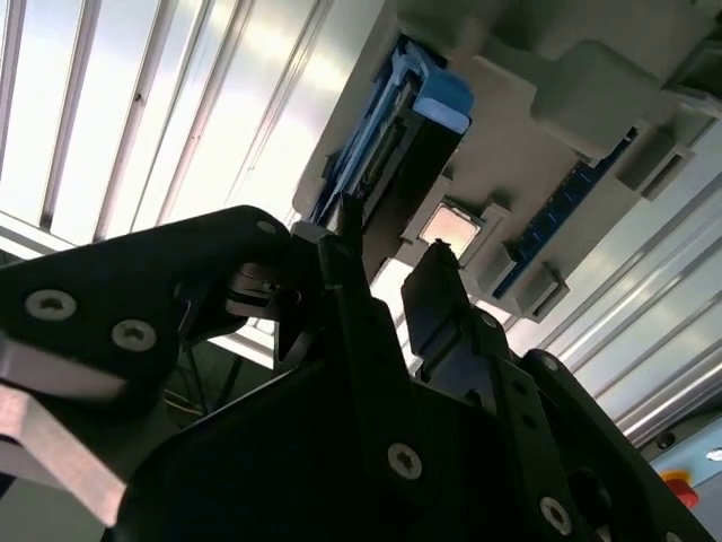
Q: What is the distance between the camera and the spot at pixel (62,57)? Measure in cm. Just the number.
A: 28.0
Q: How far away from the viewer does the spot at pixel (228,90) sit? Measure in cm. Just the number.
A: 28.6
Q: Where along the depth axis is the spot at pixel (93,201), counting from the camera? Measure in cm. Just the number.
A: 33.2
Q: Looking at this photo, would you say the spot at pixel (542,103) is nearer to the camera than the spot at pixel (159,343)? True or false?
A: False
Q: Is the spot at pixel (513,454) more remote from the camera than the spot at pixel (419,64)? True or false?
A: False
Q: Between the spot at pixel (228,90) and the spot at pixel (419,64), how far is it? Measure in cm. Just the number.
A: 17.7
